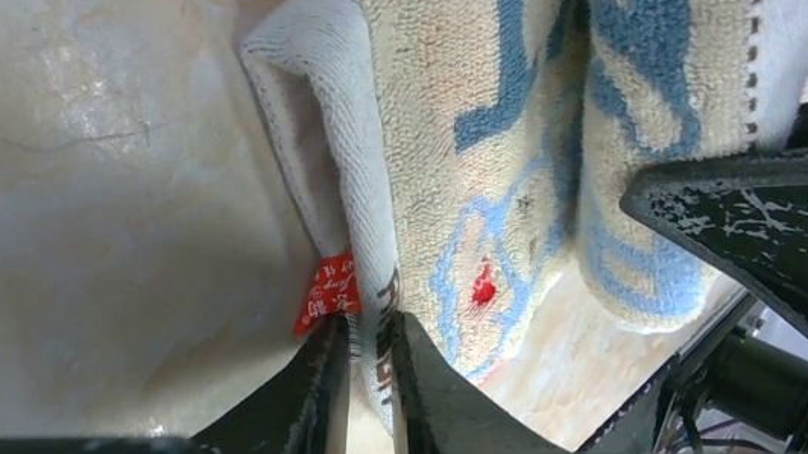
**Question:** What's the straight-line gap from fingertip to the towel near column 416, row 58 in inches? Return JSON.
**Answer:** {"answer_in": 2.5}

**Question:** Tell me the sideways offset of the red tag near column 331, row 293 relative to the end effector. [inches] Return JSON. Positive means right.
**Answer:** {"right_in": -0.3}

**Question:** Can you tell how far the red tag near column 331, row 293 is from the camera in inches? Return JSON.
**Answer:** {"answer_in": 5.3}

